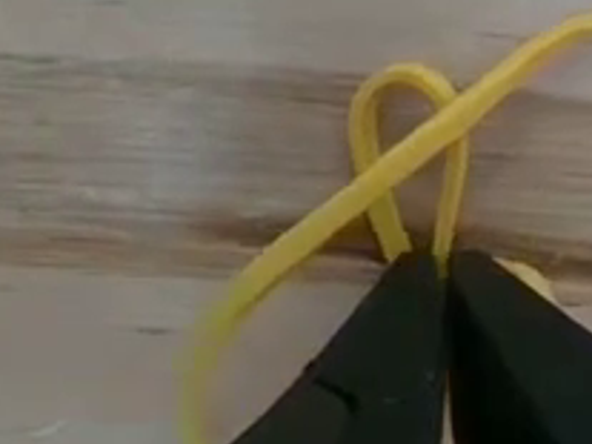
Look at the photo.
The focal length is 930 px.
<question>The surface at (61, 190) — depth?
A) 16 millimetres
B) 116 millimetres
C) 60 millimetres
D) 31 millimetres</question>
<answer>B</answer>
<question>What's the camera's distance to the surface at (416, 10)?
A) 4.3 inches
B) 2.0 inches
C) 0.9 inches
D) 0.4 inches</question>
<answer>A</answer>
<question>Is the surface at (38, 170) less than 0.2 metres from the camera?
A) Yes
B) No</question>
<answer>A</answer>
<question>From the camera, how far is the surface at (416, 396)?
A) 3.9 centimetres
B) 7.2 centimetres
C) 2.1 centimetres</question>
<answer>B</answer>
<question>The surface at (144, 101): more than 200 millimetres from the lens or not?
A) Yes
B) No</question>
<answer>B</answer>
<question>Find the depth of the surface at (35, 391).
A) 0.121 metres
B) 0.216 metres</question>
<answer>A</answer>
